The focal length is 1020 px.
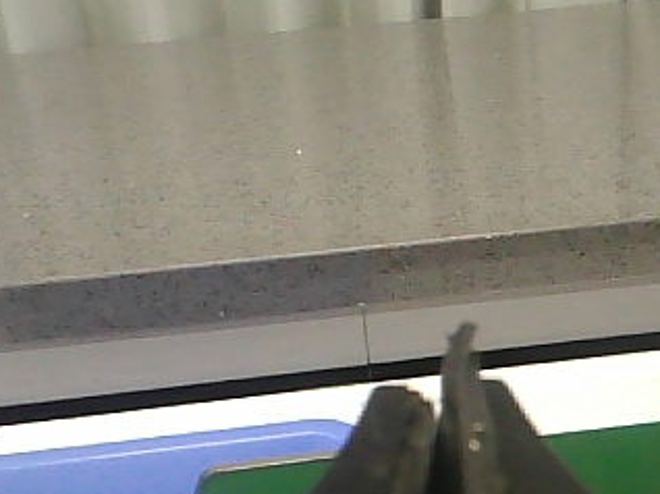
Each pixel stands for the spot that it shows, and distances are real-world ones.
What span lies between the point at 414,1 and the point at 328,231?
660mm

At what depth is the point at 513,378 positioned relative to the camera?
25.19 inches

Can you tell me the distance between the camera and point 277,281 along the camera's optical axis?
2.061 feet

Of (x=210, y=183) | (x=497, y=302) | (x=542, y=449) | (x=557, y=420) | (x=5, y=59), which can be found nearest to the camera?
(x=542, y=449)

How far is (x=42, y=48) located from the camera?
1.245 m

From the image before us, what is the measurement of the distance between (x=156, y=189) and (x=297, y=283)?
0.176 meters

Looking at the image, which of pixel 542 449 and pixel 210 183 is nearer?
pixel 542 449

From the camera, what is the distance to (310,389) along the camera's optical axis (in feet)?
2.192

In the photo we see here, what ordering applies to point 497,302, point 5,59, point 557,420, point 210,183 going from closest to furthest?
point 557,420 → point 497,302 → point 210,183 → point 5,59

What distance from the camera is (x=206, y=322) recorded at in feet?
2.104

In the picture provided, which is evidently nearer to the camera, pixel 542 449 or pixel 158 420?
pixel 542 449

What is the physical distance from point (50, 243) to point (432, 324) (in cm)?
25.2

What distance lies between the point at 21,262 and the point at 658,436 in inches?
15.88

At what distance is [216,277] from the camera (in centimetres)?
62.7

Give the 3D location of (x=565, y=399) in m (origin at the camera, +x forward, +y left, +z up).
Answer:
(0.610, -0.143, -0.093)

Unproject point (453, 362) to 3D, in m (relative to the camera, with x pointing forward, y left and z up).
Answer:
(0.126, -0.015, -0.014)

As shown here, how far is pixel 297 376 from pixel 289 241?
9.1 centimetres

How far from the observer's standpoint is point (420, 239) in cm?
62.1

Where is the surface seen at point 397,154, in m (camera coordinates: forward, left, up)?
(0.777, -0.052, 0.071)

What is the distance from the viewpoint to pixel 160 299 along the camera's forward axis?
0.634 m

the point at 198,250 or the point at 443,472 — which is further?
the point at 198,250

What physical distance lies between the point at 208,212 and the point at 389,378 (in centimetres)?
16.7

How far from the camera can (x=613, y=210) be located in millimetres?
627
